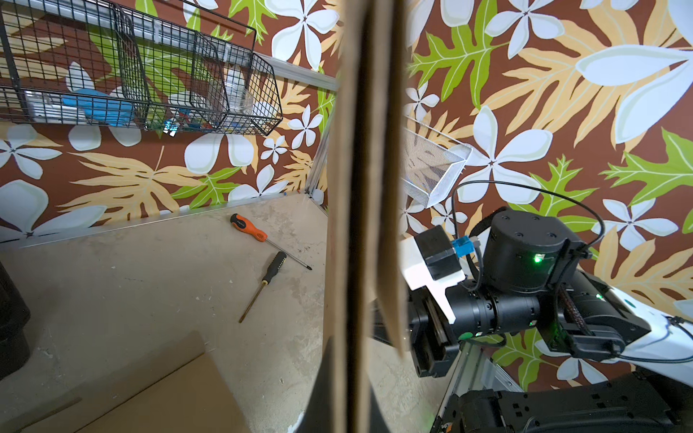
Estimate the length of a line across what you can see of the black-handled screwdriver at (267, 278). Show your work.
Actual span ≈ 18.1 cm
Endpoints: (241, 322), (283, 252)
Span in the image = √((283 − 241)² + (322 − 252)²) = 82 px
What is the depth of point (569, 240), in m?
0.213
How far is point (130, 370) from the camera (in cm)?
37.0
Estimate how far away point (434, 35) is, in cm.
62.3
